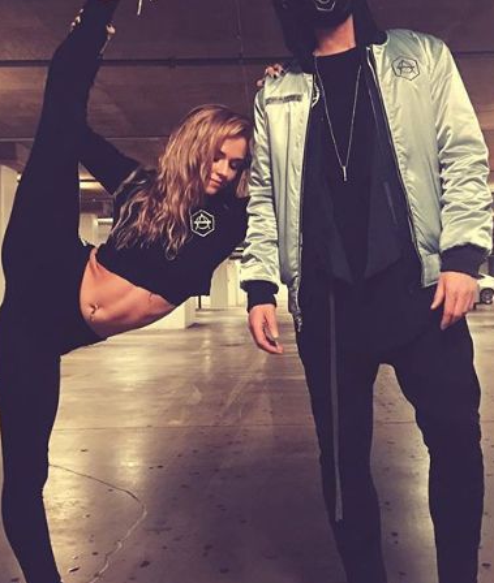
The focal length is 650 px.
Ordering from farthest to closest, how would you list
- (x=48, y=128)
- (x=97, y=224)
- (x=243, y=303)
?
(x=243, y=303) > (x=97, y=224) > (x=48, y=128)

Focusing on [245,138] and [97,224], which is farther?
[97,224]

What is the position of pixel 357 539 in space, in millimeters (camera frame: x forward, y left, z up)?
(1580, -268, -600)

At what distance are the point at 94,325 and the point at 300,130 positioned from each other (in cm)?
70

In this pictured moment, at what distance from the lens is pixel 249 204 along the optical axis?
168 cm

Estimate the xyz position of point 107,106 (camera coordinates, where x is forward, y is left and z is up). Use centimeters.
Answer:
(724, 154, 205)

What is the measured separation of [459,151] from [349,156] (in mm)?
254

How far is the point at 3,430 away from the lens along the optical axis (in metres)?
1.63

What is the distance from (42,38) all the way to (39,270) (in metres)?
4.25

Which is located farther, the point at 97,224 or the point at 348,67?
the point at 97,224

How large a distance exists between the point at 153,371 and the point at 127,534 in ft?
17.2

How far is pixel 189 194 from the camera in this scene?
5.46 feet

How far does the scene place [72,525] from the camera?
8.71ft

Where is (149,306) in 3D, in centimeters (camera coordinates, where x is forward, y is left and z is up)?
(169, 25, -4)

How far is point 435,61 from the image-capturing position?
5.07ft

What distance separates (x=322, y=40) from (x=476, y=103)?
6301 mm

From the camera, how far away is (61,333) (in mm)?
1624

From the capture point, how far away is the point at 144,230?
1654 mm

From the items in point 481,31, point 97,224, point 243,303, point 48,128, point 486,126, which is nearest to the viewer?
point 48,128

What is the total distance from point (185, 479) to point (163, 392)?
9.43 ft

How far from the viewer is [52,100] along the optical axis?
1.48 metres

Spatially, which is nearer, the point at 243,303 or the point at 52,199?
the point at 52,199

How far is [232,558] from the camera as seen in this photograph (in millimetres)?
2276
